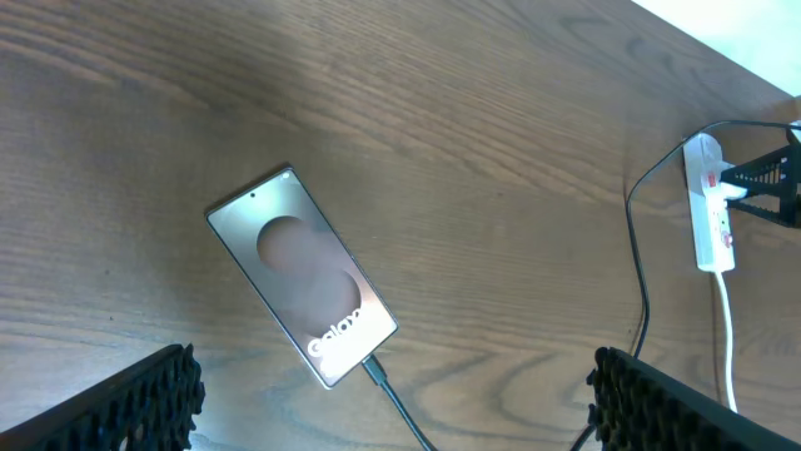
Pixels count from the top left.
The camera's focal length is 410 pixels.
| the phone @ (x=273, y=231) L/R of the fingertips | left |
